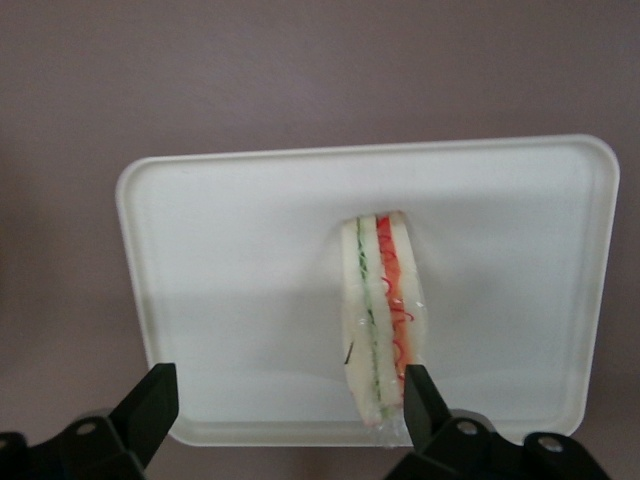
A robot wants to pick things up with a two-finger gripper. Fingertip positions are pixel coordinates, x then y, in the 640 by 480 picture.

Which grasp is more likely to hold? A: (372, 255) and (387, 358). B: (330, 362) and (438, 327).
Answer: B

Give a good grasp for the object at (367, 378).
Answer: [[326, 314], [435, 311]]

